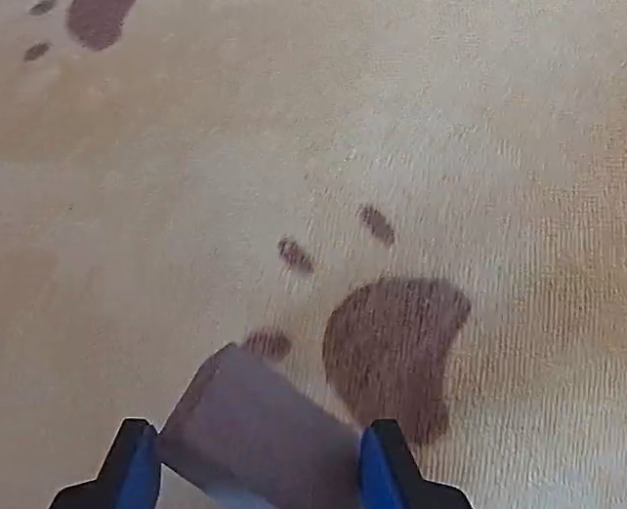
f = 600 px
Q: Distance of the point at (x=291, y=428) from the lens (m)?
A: Roughly 0.116 m.
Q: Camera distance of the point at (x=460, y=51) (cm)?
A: Roughly 17.7 cm.
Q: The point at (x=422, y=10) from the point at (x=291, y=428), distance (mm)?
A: Roughly 140 mm.
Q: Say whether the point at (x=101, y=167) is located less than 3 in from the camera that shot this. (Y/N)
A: N.
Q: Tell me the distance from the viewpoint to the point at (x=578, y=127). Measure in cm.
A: Roughly 16.2 cm.
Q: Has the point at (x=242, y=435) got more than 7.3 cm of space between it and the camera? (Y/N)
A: Y.
